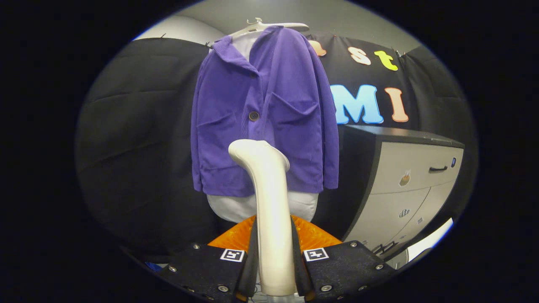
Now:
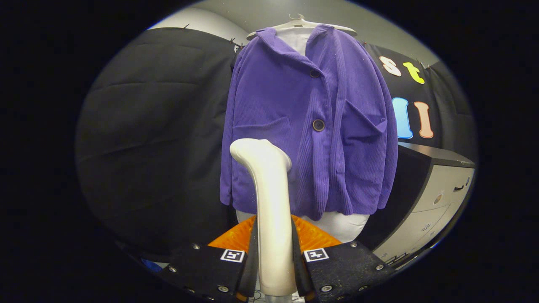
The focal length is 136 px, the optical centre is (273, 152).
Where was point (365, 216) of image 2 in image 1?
[312, 195]
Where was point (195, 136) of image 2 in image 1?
[175, 137]
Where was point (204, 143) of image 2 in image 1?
[184, 143]
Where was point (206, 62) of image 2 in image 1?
[180, 70]
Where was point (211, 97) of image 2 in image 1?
[186, 101]
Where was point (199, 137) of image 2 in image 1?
[179, 138]
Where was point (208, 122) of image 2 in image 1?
[186, 124]
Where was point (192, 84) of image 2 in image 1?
[169, 92]
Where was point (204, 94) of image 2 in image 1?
[180, 99]
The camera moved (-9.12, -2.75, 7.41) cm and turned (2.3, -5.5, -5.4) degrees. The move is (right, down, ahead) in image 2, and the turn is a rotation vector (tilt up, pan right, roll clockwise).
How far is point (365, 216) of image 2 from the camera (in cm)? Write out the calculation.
Match in image 1: (312, 195)
Lens distortion: too large to triangulate
Depth: about 21.4 cm
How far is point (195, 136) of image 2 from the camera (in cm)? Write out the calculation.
Match in image 1: (175, 137)
Lens distortion: too large to triangulate
Depth: about 64.4 cm
